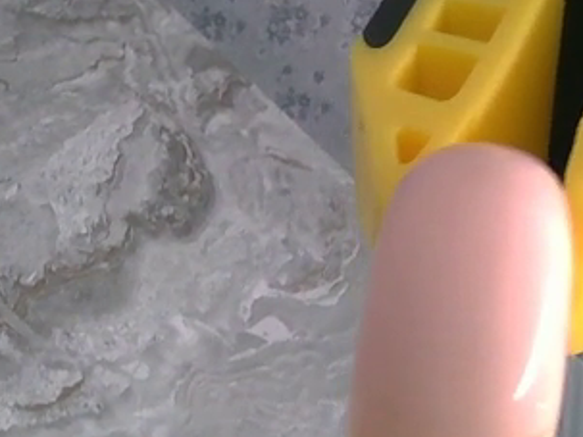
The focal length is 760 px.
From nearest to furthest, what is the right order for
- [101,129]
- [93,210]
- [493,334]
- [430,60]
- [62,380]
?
[493,334], [430,60], [62,380], [93,210], [101,129]

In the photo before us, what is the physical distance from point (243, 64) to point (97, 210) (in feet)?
1.08

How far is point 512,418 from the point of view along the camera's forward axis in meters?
0.07

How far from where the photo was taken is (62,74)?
524 millimetres

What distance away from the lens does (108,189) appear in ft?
1.59

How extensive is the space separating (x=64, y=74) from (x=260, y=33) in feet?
0.84

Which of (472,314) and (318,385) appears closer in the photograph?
(472,314)

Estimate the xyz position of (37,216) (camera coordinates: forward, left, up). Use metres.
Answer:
(0.437, 0.145, 0.001)

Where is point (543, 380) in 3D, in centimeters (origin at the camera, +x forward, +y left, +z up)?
(7.7, -2.6, -1.7)

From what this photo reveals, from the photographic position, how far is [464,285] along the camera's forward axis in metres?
0.08

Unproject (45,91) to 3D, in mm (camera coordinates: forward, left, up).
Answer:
(502, 162, 84)

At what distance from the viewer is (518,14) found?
119 millimetres

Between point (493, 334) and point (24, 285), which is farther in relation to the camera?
point (24, 285)

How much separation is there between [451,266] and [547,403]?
18 mm

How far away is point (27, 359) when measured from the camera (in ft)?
1.25

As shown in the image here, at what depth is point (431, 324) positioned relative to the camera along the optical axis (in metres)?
0.08

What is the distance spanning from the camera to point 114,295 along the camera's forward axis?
0.43m

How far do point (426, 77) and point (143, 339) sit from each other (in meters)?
0.33

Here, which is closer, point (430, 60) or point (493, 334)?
point (493, 334)

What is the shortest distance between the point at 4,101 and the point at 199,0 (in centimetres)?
31.4

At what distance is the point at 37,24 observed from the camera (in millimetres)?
539

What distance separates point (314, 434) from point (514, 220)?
40.6cm

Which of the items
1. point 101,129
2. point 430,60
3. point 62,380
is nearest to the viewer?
point 430,60
